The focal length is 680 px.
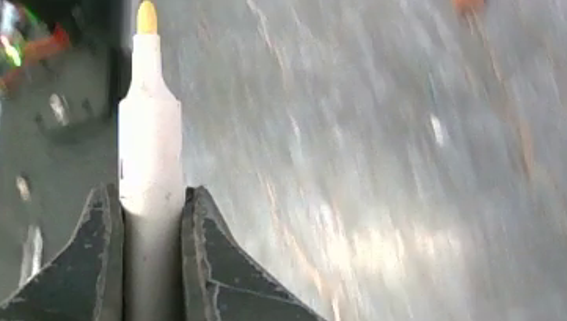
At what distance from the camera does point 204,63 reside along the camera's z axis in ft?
1.20

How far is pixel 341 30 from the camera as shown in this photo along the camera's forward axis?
1.087 ft

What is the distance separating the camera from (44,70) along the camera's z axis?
41.5 centimetres

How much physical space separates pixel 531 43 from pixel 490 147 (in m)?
0.04

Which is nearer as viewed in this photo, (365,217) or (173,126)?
(173,126)

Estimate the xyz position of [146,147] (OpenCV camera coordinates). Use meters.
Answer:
(-0.025, -0.002, 0.122)

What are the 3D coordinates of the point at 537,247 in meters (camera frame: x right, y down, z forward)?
(0.090, 0.031, 0.266)

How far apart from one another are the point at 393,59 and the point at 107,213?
21.7 centimetres

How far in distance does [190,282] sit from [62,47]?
35.4 centimetres

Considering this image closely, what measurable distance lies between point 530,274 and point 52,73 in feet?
0.95

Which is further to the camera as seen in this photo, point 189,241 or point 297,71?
point 297,71

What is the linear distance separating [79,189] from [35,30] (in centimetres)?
12.1

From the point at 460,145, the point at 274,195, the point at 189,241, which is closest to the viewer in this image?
the point at 189,241

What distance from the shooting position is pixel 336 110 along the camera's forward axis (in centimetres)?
32.0

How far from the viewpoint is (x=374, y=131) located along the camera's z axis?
30.8 cm

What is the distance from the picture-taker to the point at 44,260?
0.38 m

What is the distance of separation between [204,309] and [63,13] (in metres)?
0.36

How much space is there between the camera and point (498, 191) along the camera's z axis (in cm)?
27.8

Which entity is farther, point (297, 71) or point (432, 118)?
point (297, 71)

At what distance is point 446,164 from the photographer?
28.9 cm

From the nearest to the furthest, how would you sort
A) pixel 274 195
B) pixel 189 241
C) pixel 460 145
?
1. pixel 189 241
2. pixel 460 145
3. pixel 274 195

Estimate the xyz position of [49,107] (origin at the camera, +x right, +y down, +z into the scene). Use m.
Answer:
(-0.145, -0.032, 0.403)

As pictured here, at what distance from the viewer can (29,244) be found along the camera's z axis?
38.3cm
